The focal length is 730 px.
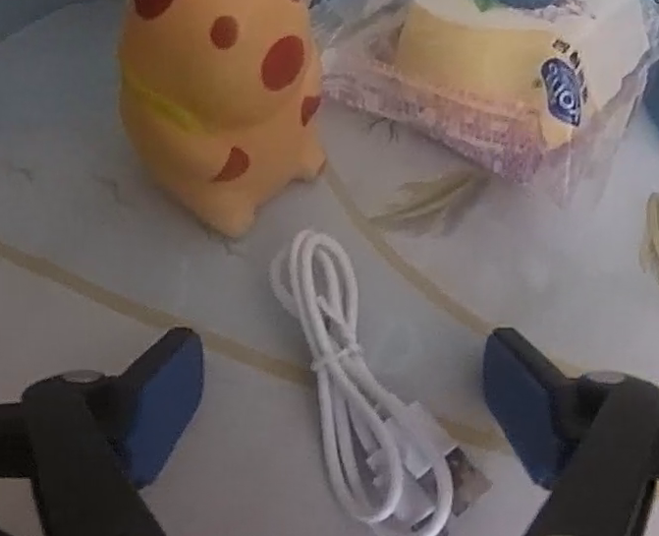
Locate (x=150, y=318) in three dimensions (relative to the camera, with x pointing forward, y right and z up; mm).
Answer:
(180, -45, -13)

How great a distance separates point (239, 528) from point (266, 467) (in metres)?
0.016

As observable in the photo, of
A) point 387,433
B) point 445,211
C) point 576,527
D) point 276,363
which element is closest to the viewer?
point 576,527

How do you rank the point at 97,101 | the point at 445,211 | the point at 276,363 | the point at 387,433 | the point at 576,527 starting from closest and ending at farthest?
the point at 576,527 < the point at 387,433 < the point at 276,363 < the point at 445,211 < the point at 97,101

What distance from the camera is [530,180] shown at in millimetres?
182

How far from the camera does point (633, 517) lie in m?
0.066

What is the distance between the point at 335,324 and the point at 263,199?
0.129 feet

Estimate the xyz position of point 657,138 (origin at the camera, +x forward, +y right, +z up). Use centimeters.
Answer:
(20.6, 10.1, 3.8)

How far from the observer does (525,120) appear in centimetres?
16.6

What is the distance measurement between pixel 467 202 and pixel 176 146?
81mm

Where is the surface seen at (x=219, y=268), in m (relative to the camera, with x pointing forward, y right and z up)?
(0.187, -0.028, 0.000)

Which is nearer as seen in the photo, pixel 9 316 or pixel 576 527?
pixel 576 527

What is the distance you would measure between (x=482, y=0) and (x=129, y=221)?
0.366 feet

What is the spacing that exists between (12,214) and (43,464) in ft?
0.462

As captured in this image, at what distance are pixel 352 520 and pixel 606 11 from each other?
0.458 ft

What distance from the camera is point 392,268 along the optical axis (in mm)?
187

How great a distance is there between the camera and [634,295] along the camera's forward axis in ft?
0.591

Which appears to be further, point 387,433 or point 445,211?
point 445,211

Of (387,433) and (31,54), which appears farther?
(31,54)

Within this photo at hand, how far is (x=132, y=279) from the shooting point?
18.6 centimetres

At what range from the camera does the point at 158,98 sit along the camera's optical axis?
151 millimetres

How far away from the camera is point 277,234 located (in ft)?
0.630

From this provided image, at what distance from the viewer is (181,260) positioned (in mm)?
189
